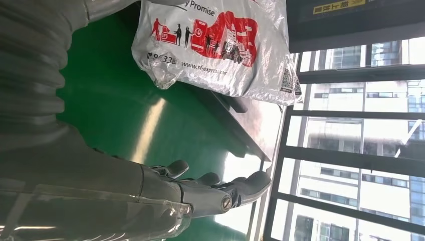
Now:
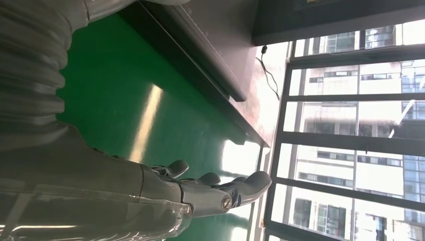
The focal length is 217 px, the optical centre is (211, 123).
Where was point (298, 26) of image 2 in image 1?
[302, 41]
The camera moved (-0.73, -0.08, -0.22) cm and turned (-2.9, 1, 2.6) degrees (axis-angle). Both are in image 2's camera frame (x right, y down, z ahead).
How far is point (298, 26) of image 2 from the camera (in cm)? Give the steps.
Match in image 1: (302, 41)
Lens distortion: small
Corrected for the turn = (302, 41) rotated by (2.9, -1, -2.6) degrees = (295, 25)
Parallax in x = 295 − 298 = -3 px, too small to triangulate
Depth ≈ 44.9 cm
